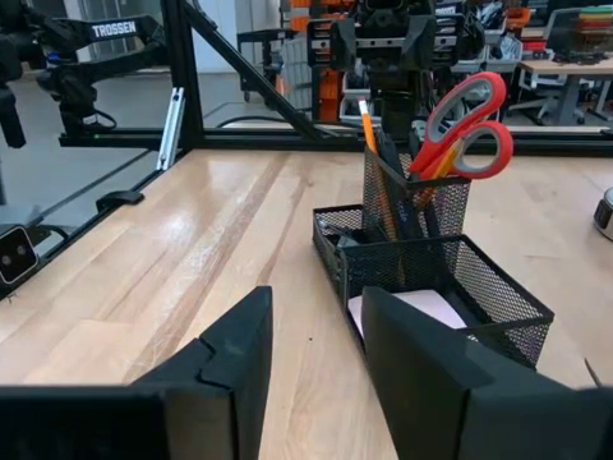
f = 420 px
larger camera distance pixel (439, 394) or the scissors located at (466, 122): scissors located at (466, 122)
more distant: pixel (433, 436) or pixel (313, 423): pixel (313, 423)
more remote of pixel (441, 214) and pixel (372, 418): pixel (441, 214)
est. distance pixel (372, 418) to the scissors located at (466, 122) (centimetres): 21
